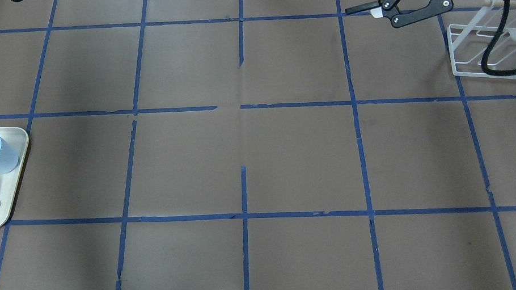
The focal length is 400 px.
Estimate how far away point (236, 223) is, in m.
0.78
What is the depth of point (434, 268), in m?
0.73
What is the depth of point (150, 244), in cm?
77.3
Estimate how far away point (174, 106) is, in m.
0.89
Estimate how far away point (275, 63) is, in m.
0.92
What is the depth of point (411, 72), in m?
0.90
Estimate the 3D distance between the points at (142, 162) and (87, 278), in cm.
24.2
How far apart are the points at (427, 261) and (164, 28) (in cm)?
76.2
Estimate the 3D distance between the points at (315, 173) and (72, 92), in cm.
58.1
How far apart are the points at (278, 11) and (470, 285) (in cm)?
70.2
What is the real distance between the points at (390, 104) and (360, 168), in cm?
16.6
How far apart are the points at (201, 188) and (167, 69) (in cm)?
30.0
